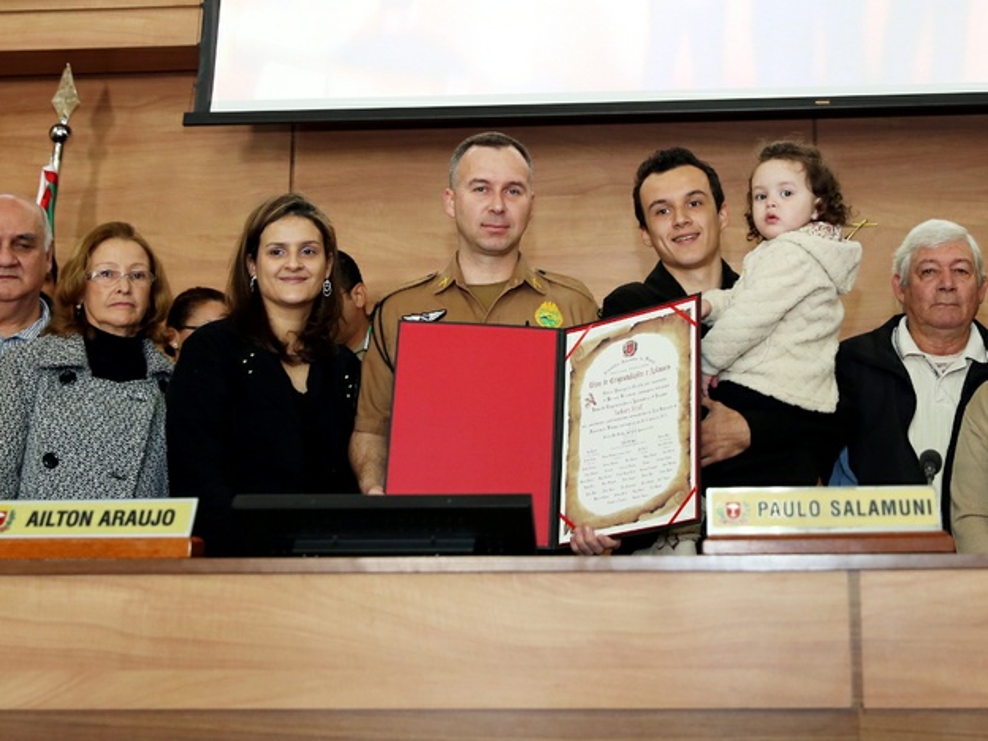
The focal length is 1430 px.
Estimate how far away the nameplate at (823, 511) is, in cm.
201.4
